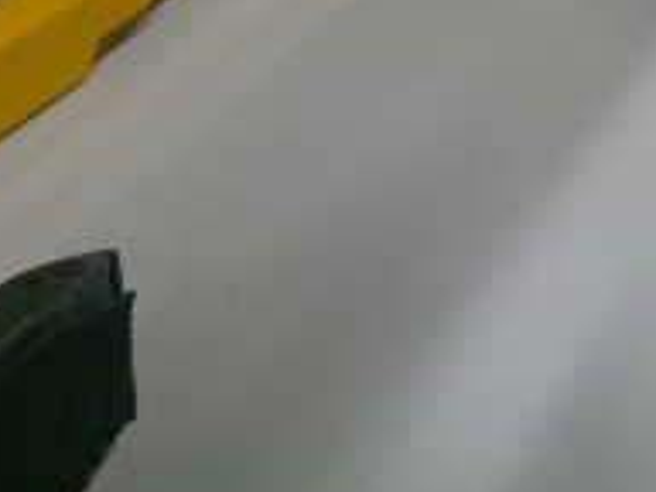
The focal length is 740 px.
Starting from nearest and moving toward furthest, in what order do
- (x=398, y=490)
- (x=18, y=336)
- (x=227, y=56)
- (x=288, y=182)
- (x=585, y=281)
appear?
(x=18, y=336), (x=398, y=490), (x=585, y=281), (x=288, y=182), (x=227, y=56)

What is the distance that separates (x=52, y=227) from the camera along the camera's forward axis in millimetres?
187

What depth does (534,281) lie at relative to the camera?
0.17m

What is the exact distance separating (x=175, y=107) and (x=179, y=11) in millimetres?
40

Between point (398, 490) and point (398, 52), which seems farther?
point (398, 52)

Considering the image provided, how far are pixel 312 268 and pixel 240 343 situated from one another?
2.5 centimetres

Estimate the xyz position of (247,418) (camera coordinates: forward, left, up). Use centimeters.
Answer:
(15.9, 1.6, -3.6)

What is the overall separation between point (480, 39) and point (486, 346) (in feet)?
0.34

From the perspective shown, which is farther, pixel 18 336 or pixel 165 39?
pixel 165 39

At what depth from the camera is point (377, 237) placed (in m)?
0.18

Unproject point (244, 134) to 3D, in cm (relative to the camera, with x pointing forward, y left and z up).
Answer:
(20.3, 2.2, 3.0)

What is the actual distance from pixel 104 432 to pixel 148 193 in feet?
0.37

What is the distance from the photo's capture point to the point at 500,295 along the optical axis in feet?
0.56

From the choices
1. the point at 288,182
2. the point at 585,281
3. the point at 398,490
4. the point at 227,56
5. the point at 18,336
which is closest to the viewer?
the point at 18,336

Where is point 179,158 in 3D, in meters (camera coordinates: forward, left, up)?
(0.198, 0.038, 0.023)

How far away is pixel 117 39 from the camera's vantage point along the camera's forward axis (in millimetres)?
223

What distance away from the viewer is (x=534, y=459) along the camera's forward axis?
15.0 cm

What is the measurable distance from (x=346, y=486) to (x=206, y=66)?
0.13 m

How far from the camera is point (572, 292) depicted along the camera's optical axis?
0.17m

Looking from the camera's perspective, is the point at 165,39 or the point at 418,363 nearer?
the point at 418,363

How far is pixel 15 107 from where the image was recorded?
7.72 inches

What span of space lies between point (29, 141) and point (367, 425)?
0.12m

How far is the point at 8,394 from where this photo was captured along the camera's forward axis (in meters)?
0.07
